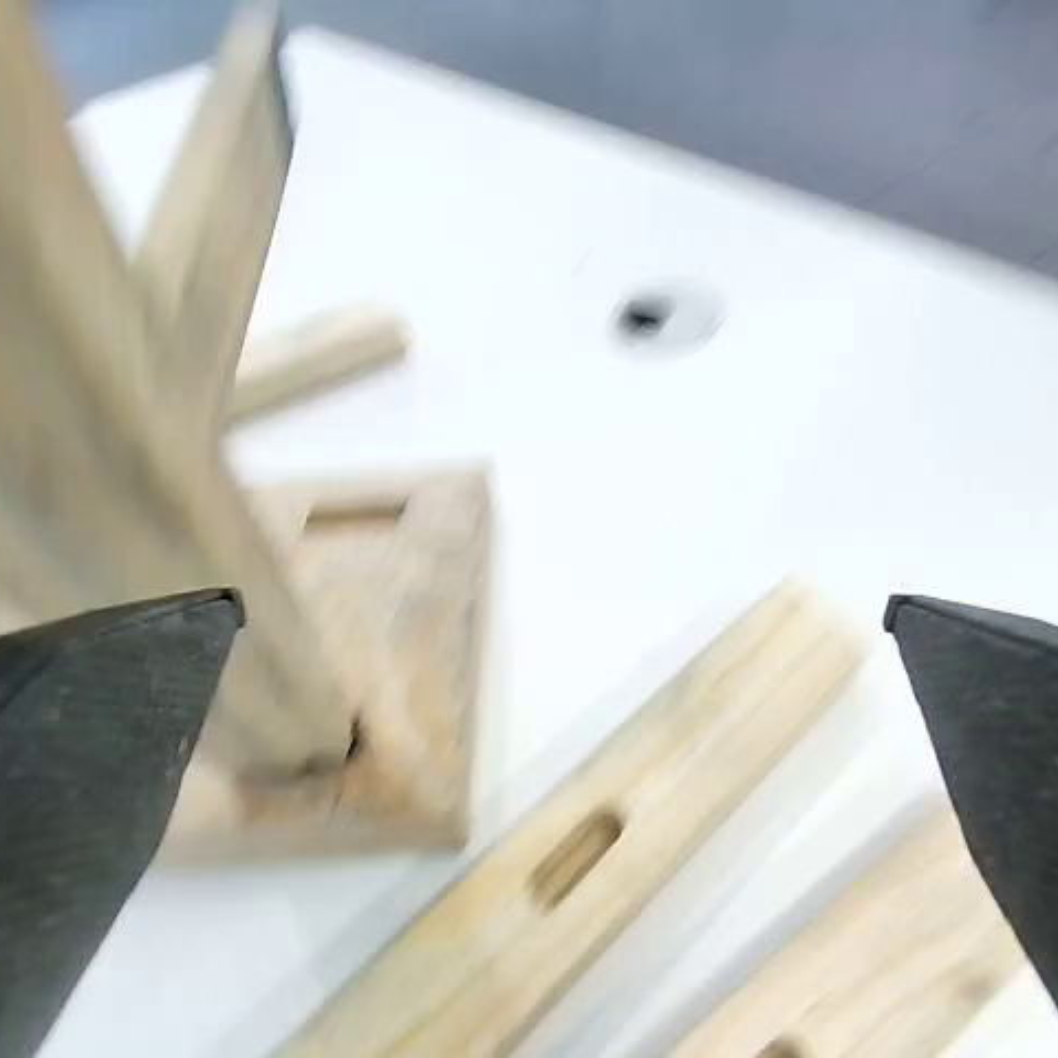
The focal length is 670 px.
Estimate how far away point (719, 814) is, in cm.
19.0
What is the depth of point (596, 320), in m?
0.377
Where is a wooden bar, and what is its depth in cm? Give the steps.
Location: (622, 816)
Endpoints: (534, 812), (632, 916)
Apparent span = sqrt((632 - 534)**2 + (916 - 812)**2) = 143 px
Physical span ~ 3.7 cm
Depth = focal length * physical span / apparent span = 670 * 3.7 / 143 = 17.3 cm
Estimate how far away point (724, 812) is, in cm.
19.1
